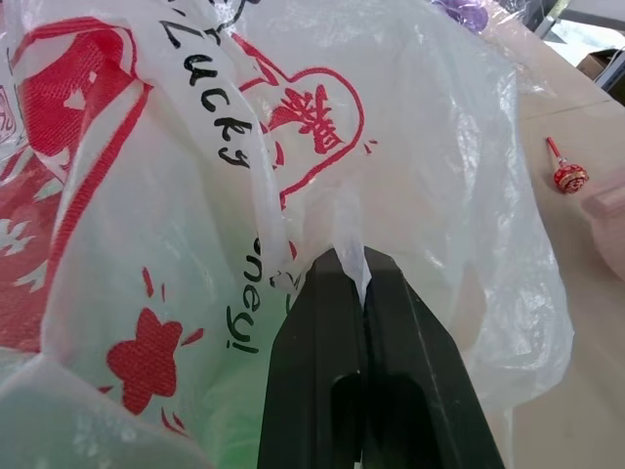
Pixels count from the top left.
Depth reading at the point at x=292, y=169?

Around 11.0 cm.

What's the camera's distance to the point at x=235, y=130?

I'd say 9.7 cm.

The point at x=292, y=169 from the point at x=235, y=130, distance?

2.1 cm or so.

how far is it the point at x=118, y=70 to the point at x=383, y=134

I'd say 7.6 cm.

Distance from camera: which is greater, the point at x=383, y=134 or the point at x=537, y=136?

The point at x=537, y=136, by depth.

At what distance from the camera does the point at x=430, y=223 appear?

Close to 11.8 cm.

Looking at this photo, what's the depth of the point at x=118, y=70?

That's 8.2 cm.

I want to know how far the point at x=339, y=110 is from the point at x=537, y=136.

Looks like 34.6 cm.

